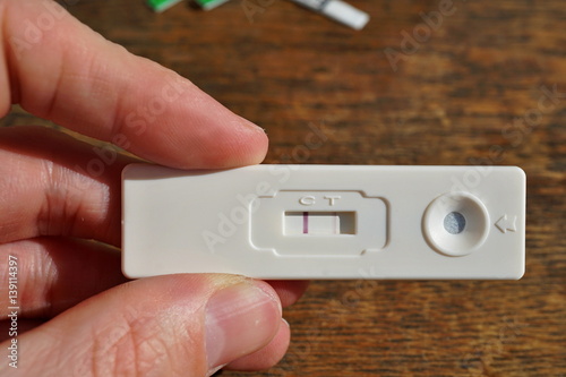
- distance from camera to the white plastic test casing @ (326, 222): 16.5 cm
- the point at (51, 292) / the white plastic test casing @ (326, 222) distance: 6.1 cm
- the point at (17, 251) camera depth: 18.6 cm
